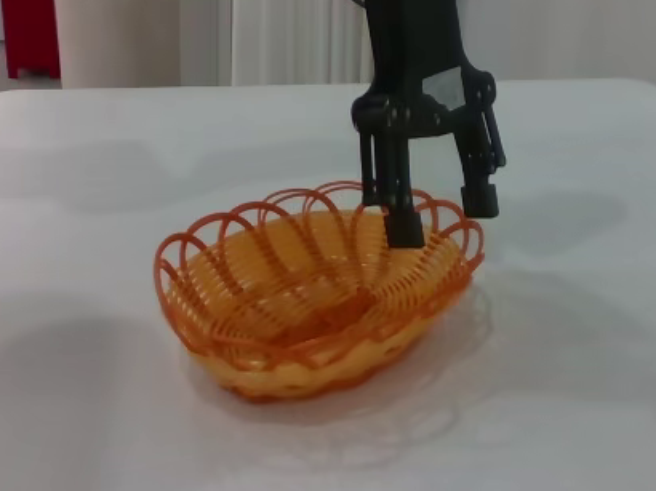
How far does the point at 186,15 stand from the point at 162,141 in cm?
139.4

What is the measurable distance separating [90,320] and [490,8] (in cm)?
109.6

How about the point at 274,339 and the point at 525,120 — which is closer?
the point at 274,339

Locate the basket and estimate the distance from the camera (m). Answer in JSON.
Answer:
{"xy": [314, 283], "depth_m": 0.508}

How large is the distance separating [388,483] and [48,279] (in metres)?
0.23

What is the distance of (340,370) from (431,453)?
51mm

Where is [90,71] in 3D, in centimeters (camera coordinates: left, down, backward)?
(57.4, -42.1, -232.3)

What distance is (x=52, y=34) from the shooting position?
305.7 centimetres

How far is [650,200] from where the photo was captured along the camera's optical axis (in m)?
0.65

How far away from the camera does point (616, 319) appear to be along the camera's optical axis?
19.89 inches

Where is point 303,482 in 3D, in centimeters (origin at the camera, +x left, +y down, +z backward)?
(1.0, 9.2, -38.2)

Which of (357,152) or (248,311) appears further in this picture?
(357,152)

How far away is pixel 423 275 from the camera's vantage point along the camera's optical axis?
1.608ft

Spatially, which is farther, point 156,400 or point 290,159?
point 290,159

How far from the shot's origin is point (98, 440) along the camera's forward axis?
0.40 m

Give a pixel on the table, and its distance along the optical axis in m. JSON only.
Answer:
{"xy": [626, 427], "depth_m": 0.422}

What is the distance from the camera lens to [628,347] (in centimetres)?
47.9

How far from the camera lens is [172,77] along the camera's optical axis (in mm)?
2297

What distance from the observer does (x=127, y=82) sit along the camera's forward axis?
2303 mm
